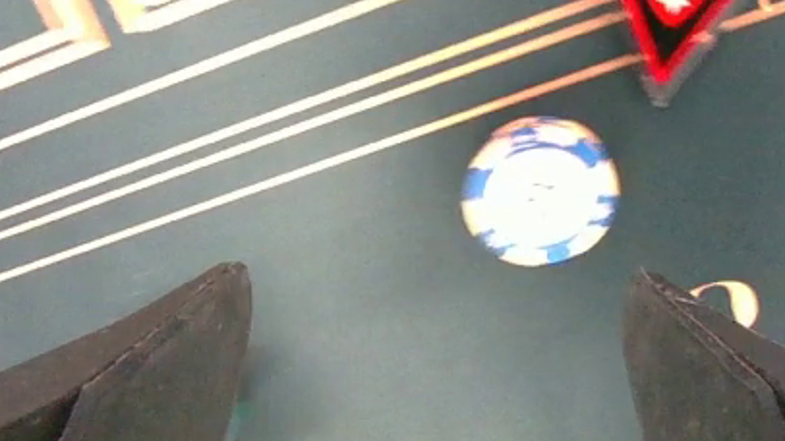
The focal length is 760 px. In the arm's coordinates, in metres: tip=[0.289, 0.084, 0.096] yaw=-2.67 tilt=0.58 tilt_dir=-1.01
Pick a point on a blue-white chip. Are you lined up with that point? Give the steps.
Blue-white chip: pixel (542, 180)
Spot straight below the gripper: (455, 169)
Offset right in the image ≈ 0.025 m
Offset up in the image ≈ 0.004 m
Image right, in the arm's axes = (cos(yaw), sin(yaw)) = (cos(-2.67), sin(-2.67)) = (-0.891, -0.454)
Image up, in the arm's axes = (-sin(yaw), cos(yaw)) = (0.454, -0.891)
Move = offset right · image right + offset up · image up = 0.025 · (-0.891, -0.454) + 0.004 · (0.454, -0.891) = (-0.020, -0.015) m
Goal = tip + move = (0.289, 0.084) + (-0.020, -0.015) = (0.269, 0.069) m
Distance to move = √((-0.020)² + (-0.015)²) = 0.025 m
Lined up (within 0.02 m)? 0.025 ≥ 0.02, so no
